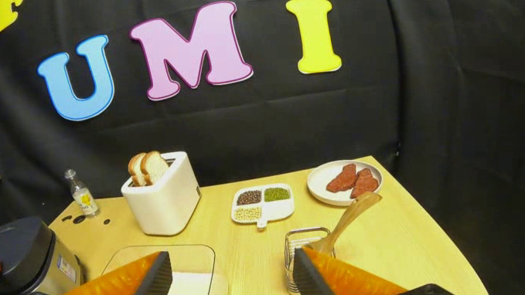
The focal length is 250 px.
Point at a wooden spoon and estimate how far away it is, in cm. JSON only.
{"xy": [351, 217], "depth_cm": 28.2}
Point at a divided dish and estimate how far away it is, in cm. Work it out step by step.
Location: (261, 204)
Endpoints: (231, 210), (294, 202)
Apparent size = √((294 − 231)² + (210 − 202)²) = 64 px
Physical size ≈ 15.8 cm
Distance = focal length × physical size ÷ apparent size = 250 × 15.8 ÷ 64 = 61.7 cm
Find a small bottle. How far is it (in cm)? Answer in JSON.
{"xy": [83, 197], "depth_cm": 67.6}
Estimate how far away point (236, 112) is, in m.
0.803
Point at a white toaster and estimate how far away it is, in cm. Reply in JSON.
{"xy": [161, 200], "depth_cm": 53.2}
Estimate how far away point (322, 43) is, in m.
0.744
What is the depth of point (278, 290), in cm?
34.5
